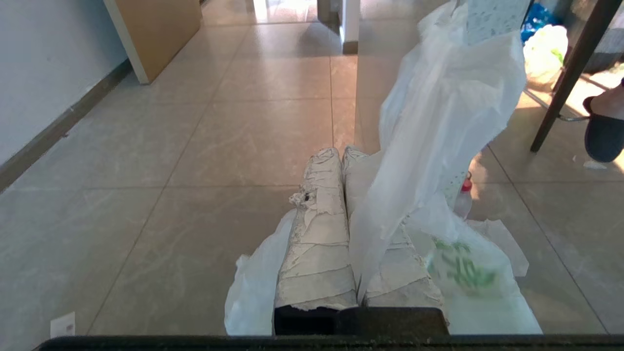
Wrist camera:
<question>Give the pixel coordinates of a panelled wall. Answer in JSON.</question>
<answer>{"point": null}</answer>
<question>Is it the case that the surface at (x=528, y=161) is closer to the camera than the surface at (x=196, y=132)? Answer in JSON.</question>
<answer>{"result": true}</answer>
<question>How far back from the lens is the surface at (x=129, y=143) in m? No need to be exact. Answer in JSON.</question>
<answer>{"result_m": 1.3}</answer>
